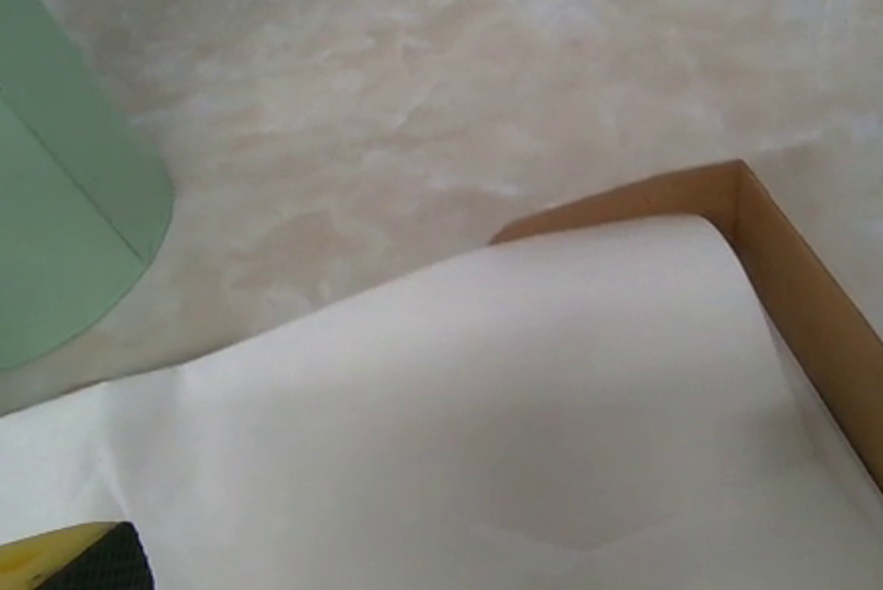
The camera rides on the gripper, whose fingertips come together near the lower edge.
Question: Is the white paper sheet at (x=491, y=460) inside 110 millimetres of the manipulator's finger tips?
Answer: Yes.

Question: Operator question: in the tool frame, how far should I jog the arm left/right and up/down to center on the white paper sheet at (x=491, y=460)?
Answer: Left 8 millimetres and down 40 millimetres.

